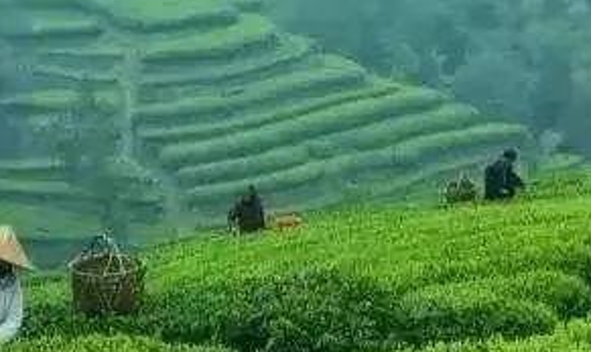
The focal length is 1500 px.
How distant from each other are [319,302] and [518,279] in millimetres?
2424

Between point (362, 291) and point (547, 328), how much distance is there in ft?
6.49

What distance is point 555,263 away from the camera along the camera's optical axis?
1719 cm

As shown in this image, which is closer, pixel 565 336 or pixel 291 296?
pixel 565 336

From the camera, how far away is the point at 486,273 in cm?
1704

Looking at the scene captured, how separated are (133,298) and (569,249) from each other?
5119 millimetres

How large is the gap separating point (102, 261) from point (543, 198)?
12.8m

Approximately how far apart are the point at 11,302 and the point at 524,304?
503 cm

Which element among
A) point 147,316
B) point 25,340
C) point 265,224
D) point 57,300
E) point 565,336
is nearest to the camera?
point 565,336

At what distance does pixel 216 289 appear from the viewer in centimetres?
1728

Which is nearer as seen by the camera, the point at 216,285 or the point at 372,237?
the point at 216,285

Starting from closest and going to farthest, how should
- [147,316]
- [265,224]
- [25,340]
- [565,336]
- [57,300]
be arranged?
[565,336] < [25,340] < [147,316] < [57,300] < [265,224]

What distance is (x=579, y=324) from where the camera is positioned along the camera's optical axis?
11.7 metres

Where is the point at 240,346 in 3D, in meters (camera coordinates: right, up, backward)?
(-0.54, -1.69, -14.84)

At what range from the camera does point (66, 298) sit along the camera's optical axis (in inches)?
773

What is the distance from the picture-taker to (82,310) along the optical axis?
53.5 ft

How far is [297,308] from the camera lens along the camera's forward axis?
14.8m

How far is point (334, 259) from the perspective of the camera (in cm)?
1942

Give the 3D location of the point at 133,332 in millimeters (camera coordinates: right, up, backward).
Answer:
(-1695, -1630, -15599)

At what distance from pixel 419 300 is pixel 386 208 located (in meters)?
18.0

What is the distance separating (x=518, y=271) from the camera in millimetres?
16829

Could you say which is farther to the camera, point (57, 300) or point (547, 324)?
point (57, 300)

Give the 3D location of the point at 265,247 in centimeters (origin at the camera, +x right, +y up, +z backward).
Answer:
(-47, -110, -2314)
